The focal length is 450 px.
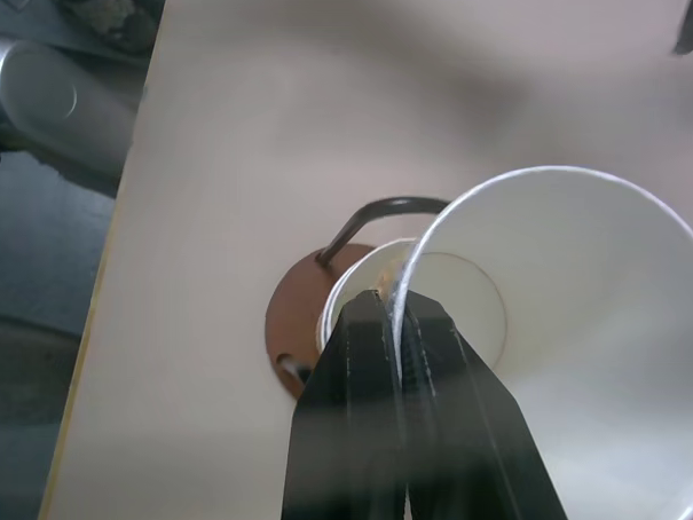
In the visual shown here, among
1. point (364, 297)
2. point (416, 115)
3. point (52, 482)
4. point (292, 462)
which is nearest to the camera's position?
point (292, 462)

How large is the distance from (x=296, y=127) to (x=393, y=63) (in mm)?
84

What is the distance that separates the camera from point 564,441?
0.119 m

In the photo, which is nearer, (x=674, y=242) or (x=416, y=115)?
(x=674, y=242)

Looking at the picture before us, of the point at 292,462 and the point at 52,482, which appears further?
the point at 52,482

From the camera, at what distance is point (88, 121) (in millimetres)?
396

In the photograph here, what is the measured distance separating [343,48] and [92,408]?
0.269 m

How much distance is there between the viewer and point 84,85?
15.29 inches

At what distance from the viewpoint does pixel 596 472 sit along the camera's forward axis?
0.347ft

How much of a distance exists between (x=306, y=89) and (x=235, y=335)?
0.163m

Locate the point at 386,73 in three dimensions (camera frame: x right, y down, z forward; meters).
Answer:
(0.027, -0.127, 0.307)

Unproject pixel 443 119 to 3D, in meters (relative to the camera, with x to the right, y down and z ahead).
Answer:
(0.067, -0.096, 0.311)

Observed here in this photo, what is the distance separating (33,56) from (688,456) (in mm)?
453

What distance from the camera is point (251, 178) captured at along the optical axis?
0.279 meters

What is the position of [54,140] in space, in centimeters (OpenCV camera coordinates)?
(-24.8, -10.2, 37.7)

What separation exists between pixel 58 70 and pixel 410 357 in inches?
16.64

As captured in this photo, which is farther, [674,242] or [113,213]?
[113,213]

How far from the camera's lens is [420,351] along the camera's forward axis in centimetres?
6.9

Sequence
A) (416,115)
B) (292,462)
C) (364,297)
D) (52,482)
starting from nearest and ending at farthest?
1. (292,462)
2. (364,297)
3. (52,482)
4. (416,115)

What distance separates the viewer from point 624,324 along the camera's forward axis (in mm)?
112

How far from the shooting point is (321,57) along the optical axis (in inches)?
11.83

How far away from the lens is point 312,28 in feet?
0.994

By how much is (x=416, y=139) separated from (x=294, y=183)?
8.8 centimetres
